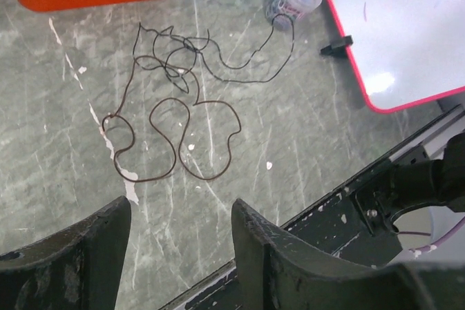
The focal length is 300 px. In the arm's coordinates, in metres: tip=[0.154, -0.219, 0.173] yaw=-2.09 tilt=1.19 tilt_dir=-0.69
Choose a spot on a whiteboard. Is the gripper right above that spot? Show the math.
Whiteboard: at (416, 52)
Where the gripper would land: (119, 224)
Gap right in the picture ~ 0.362 m
Gap up in the picture ~ 0.241 m
Picture right, in the arm's axes = (cos(yaw), sin(yaw)) = (cos(-2.09), sin(-2.09)) = (-0.496, -0.868)
Picture up, in the arm's axes = (-sin(yaw), cos(yaw)) = (0.868, -0.496)
Move = gap right * picture right + gap up * picture up = 0.362 * (-0.496, -0.868) + 0.241 * (0.868, -0.496) = (0.030, -0.434) m
New position = tip + move = (0.154, -0.219) + (0.030, -0.434) = (0.184, -0.653) m
Distance to move = sqrt(0.030**2 + (-0.434)**2) = 0.435 m
Lined up (within 0.02 m)? 0.435 >= 0.02, so no
